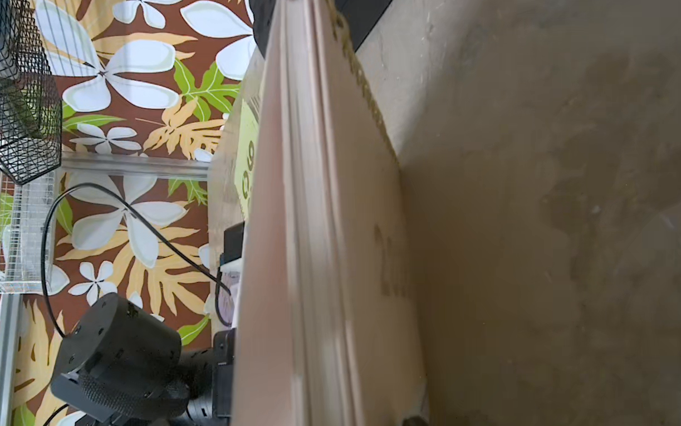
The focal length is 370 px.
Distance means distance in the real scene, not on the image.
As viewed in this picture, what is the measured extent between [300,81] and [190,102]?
2.313 ft

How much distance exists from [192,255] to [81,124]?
374 mm

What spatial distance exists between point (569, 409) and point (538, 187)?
0.256 feet

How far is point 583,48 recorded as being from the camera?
0.497 feet

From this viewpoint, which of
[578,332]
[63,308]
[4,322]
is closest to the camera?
[578,332]

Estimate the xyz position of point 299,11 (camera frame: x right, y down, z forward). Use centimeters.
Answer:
(-1.1, -4.7, 9.6)

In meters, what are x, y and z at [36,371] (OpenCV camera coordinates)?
(-0.631, 0.307, 0.678)

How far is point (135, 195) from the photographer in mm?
873

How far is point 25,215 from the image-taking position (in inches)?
24.13

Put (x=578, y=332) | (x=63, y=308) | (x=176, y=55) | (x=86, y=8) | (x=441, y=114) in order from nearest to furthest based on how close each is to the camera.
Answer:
1. (x=578, y=332)
2. (x=441, y=114)
3. (x=86, y=8)
4. (x=176, y=55)
5. (x=63, y=308)

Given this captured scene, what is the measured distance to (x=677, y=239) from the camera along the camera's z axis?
12.6 centimetres

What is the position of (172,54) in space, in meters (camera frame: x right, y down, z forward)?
(-0.276, -0.241, 0.584)

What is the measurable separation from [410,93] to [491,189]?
0.080 meters

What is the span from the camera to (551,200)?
0.159 m

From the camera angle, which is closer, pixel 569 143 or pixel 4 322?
pixel 569 143

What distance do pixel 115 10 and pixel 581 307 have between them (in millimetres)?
602

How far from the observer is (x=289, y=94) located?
0.090m

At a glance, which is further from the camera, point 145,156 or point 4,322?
point 145,156

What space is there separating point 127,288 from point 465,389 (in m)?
0.838

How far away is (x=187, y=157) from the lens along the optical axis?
918 mm

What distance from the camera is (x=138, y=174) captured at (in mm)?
886

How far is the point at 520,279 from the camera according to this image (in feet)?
0.554

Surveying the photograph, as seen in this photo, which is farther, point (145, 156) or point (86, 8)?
point (145, 156)
